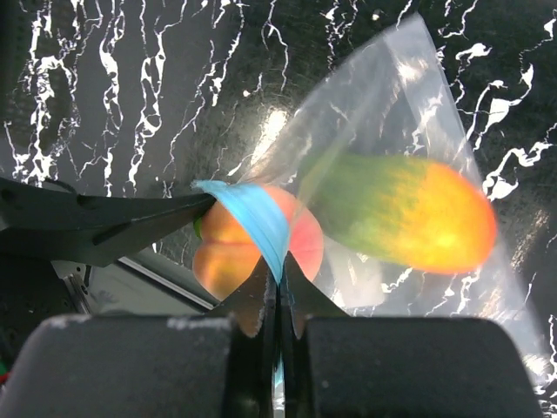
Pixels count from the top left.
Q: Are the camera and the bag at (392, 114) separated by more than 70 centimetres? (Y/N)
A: N
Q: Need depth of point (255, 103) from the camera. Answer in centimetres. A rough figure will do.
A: 32 centimetres
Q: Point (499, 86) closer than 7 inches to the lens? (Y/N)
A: N
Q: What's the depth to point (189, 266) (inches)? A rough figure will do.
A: 15 inches
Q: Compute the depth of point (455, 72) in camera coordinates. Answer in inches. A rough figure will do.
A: 10 inches
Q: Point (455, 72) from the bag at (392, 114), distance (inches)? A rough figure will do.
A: 2 inches
